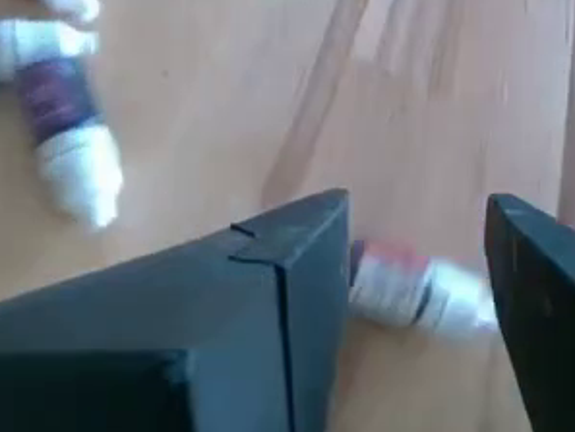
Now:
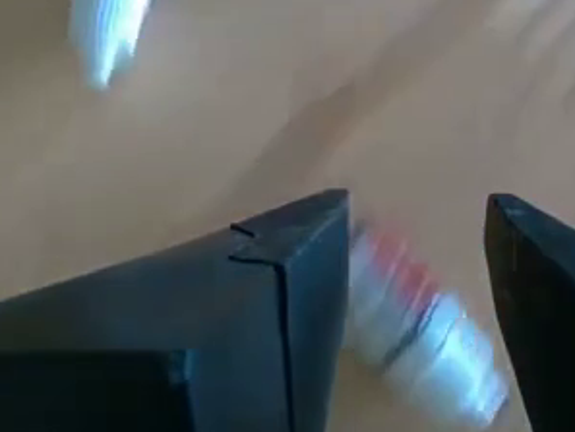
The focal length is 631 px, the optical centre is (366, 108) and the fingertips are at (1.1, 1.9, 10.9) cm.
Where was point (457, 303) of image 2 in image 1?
[454, 266]
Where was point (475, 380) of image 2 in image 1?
[484, 309]
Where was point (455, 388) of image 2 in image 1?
[467, 315]
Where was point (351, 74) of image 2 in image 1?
[279, 145]
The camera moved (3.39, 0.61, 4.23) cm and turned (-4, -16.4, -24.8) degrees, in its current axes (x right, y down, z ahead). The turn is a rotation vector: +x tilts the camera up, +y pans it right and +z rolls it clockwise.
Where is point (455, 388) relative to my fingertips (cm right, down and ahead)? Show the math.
Same point in image 1: (467, 315)
Lens distortion: small
Corrected for the turn = (467, 315) rotated by (4, 16.4, 24.8) degrees = (560, 344)
Shift in x = 560 - 455 = 105 px
Pixels from centre = 560 - 366 = 194 px
Depth = (focal length · move right - pixels from centre · move ahead) / shift = (631 · 3.39 - 194 · 4.23) / 105 = (2139.09 - 820.62) / 105 = 1318.47 / 105 = 12.6 cm
Right of the camera = (x - centre x) · depth / focal length = (455 - 366) · 12.6 / 631 = 1.8 cm
Down from the camera = (y - centre y) · depth / focal length = (388 - 108) · 12.6 / 631 = 5.6 cm
Offset = (right, down, depth) - fingertips = (1.8, 5.6, 12.6) - (1.1, 1.9, 10.9) = (0.7, 3.7, 1.7) cm
Between the fingers? no
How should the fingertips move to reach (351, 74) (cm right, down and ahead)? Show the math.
Same point in image 1: (279, 145)
Lens distortion: small
Corrected for the turn = (279, 145) rotated by (4, 16.4, 24.8) degrees = (457, 101)
Shift in x = 457 - 351 = 106 px
Pixels from centre = 457 - 366 = 91 px
Depth = (focal length · move right - pixels from centre · move ahead) / shift = (631 · 3.39 - 91 · 4.23) / 106 = (2139.09 - 384.93) / 106 = 1754.16 / 106 = 16.5 cm
Right of the camera = (x - centre x) · depth / focal length = (351 - 366) · 16.5 / 631 = -0.4 cm
Down from the camera = (y - centre y) · depth / focal length = (74 - 108) · 16.5 / 631 = -0.9 cm
Offset = (right, down, depth) - fingertips = (-0.4, -0.9, 16.5) - (1.1, 1.9, 10.9) = (-1.5, -2.8, 5.6) cm
Between the fingers? no
